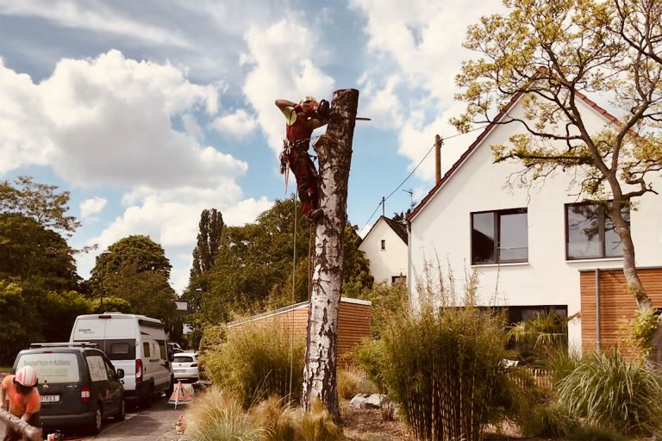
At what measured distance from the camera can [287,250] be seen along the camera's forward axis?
5212 cm

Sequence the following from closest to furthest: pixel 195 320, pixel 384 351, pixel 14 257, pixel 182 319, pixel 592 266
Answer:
pixel 384 351
pixel 592 266
pixel 14 257
pixel 195 320
pixel 182 319

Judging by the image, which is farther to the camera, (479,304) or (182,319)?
(182,319)

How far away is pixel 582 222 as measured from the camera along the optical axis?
2106cm

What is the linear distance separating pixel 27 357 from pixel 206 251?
2340 inches

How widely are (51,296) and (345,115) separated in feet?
115

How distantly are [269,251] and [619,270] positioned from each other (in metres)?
36.9

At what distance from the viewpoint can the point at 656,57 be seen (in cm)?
1414

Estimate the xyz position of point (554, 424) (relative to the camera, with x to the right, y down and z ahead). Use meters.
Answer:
(3.10, 2.82, 10.27)

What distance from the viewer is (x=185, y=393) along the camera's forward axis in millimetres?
21469

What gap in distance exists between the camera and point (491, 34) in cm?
1479

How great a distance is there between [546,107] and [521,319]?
294 inches

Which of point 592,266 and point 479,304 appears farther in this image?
point 592,266

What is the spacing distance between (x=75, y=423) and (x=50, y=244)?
121 feet

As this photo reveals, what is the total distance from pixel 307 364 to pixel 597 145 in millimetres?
9664

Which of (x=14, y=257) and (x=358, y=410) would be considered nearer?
(x=358, y=410)

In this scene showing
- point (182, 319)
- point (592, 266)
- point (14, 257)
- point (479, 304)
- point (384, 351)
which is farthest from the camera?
point (182, 319)

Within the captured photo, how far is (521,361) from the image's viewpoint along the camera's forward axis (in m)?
12.3

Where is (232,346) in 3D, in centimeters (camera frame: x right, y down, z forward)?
(-168, 215, 1265)

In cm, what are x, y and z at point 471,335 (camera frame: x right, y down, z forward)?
(182, 150, 966)

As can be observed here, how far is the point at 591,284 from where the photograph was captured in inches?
727

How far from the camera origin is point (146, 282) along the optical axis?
178 ft

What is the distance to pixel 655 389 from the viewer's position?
33.4 feet
